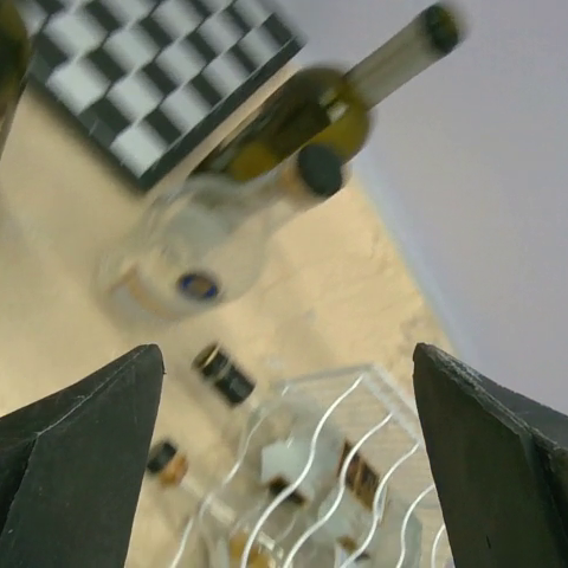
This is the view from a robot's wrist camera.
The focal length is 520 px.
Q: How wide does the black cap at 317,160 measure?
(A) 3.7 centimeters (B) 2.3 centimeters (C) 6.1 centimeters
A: (B) 2.3 centimeters
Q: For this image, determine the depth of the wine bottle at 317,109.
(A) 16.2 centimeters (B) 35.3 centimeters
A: (B) 35.3 centimeters
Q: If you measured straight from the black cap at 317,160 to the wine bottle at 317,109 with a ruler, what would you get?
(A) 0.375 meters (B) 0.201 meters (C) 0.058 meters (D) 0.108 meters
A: (D) 0.108 meters
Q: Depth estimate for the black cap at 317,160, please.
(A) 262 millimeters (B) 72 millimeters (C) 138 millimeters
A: (A) 262 millimeters
